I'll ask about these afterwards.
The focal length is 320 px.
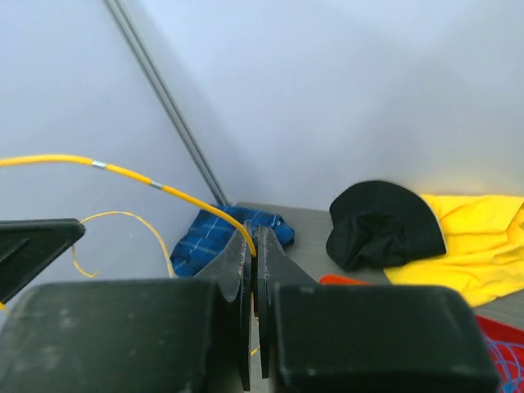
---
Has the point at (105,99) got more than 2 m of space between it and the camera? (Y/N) N
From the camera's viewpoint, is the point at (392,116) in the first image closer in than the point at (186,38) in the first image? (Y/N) Y
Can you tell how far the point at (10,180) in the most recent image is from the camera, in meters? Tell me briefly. 0.614 m, roughly.
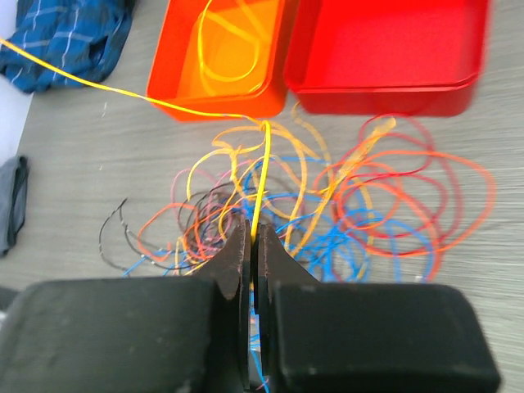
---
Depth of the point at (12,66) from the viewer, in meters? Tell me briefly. About 0.626 m.
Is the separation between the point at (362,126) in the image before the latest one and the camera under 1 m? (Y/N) Y
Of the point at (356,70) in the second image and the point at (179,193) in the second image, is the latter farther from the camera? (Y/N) Y
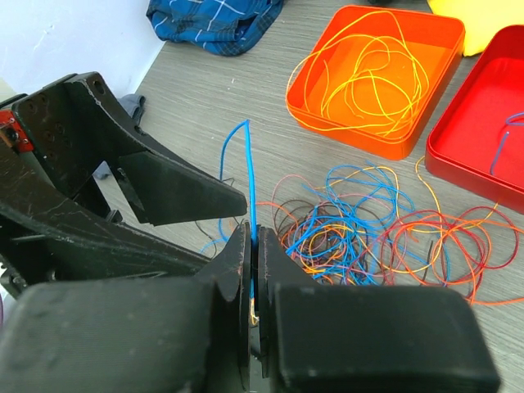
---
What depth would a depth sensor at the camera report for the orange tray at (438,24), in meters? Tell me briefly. Roughly 0.418 m.
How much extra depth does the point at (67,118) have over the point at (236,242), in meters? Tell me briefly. By about 0.051 m.
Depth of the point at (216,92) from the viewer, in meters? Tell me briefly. Around 0.607 m.
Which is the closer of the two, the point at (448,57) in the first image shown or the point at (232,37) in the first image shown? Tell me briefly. the point at (448,57) in the first image shown
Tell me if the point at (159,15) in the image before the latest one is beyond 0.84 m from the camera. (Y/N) N
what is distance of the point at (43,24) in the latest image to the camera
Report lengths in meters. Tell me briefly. 0.595 m, roughly.
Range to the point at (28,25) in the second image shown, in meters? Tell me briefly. 0.648 m.
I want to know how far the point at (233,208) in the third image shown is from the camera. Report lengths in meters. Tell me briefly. About 0.207 m from the camera.
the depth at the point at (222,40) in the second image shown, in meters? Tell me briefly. Looks like 0.472 m.
